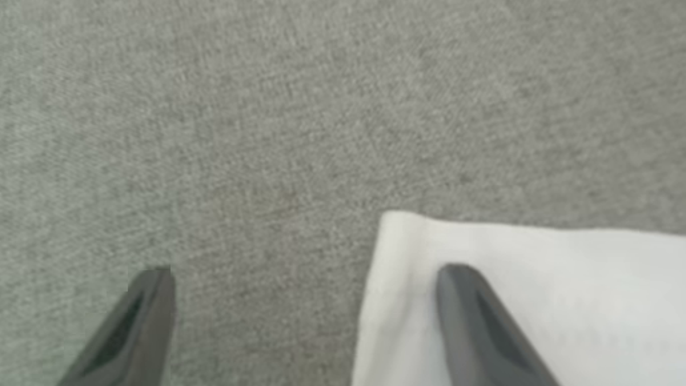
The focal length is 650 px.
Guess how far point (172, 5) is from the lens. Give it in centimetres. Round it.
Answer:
Depth: 12 cm.
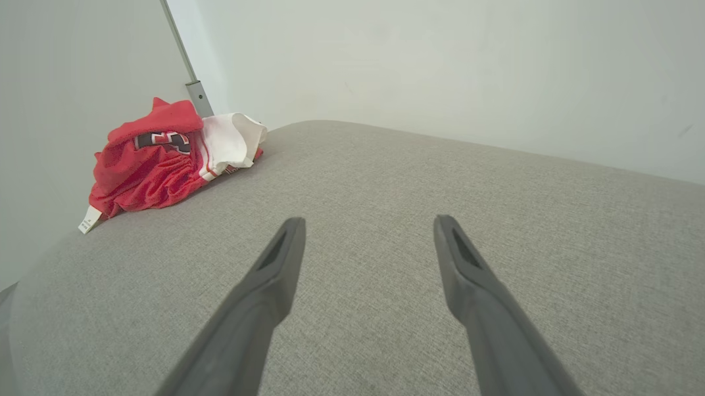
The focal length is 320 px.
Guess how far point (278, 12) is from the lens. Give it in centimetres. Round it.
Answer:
Depth: 77 cm.
